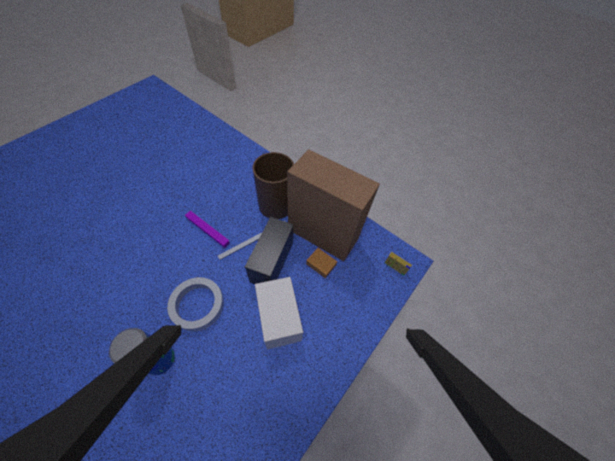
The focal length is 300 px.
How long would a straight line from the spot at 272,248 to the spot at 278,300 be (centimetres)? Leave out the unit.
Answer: 10.4
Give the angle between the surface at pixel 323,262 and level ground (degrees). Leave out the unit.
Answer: 0
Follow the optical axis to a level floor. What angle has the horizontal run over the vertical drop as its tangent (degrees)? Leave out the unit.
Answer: 32
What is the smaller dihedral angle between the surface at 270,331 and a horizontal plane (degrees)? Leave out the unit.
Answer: 0
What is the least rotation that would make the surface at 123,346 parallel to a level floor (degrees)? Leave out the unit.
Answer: 0
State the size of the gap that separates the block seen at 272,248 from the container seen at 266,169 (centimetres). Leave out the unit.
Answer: 4.7
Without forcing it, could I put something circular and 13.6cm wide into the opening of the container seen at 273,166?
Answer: no
